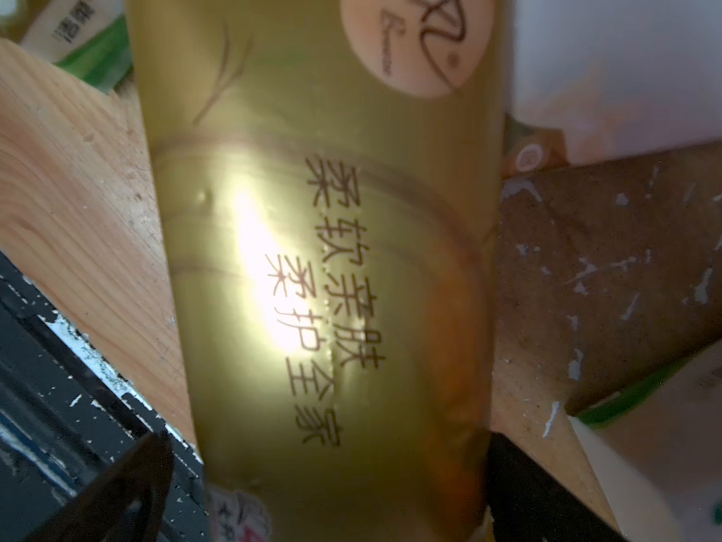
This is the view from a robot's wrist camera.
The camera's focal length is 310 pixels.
How would the gripper need to translate, in its own coordinates, for its tips to touch the slanted gold pack at pixel (x=318, y=271)? Round it. -> left: 0.00 m, up: 0.06 m and back: 0.00 m
